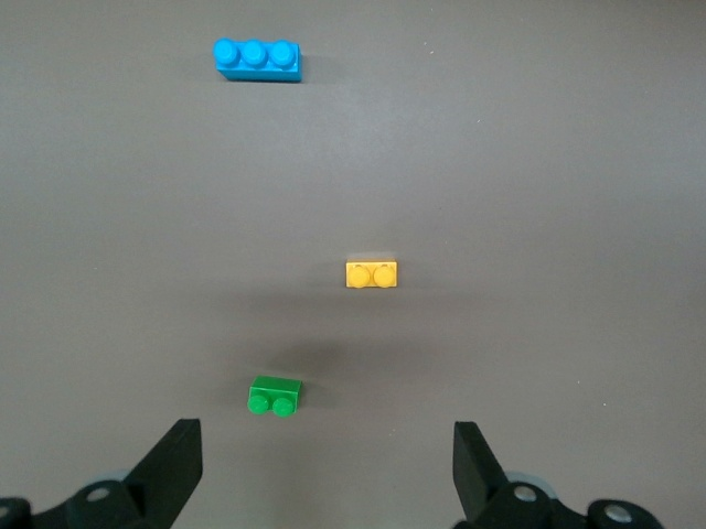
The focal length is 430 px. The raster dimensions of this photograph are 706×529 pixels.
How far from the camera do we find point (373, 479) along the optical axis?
24.28 inches

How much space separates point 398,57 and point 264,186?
9.08 inches

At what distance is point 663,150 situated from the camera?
54.4 centimetres

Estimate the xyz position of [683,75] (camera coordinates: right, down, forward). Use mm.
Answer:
(407, -242, 528)

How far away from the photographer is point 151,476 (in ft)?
0.374

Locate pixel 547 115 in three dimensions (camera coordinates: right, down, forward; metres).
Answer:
(0.241, -0.194, 0.535)

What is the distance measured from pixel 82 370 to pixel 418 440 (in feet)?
1.571

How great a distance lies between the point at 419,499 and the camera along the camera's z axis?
62.3 cm

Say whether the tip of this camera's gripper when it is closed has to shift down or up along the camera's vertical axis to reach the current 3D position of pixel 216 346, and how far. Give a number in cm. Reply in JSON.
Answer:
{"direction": "down", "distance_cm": 4.3}

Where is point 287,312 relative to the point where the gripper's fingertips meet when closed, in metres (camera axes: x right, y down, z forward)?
(-0.082, -0.004, 0.409)

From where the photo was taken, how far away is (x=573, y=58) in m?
0.524

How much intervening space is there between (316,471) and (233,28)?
1.966 feet

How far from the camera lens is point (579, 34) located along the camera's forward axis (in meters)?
0.519

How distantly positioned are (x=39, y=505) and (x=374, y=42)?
2.605ft

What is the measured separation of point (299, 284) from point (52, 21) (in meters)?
0.433

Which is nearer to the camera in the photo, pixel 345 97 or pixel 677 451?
pixel 345 97

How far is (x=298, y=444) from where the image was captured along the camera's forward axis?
1.989ft

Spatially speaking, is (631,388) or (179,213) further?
(631,388)

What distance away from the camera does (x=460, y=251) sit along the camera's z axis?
1.846ft

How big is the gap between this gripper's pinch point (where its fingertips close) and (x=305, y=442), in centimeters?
48.2

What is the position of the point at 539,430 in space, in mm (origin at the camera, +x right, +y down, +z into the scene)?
(262, 230, 606)

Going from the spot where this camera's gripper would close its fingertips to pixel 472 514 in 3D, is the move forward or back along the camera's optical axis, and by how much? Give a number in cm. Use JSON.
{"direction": "back", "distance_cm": 7.4}

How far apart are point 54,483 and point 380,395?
48.9 cm

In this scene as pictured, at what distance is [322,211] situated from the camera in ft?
1.811

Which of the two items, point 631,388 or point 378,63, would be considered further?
point 631,388
